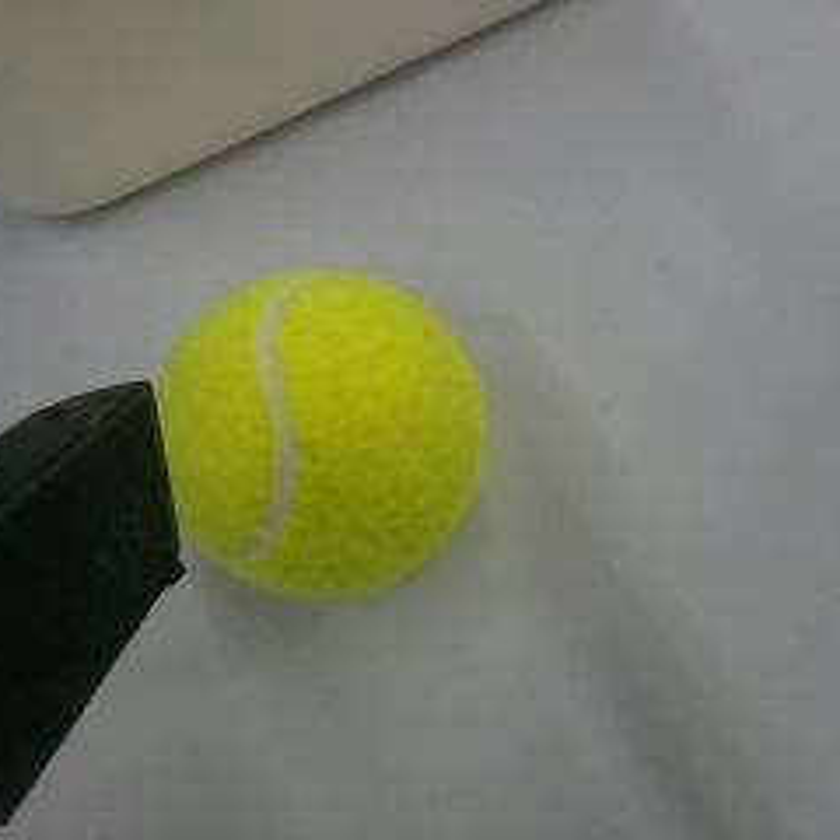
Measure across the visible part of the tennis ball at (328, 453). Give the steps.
Real span: about 6.1 cm
Endpoints: (299, 272), (352, 593)
Apparent span = sqrt((352 - 299)^2 + (593 - 272)^2) = 325 px
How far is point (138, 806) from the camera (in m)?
0.158
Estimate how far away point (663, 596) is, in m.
0.173
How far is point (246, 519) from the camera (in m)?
0.130
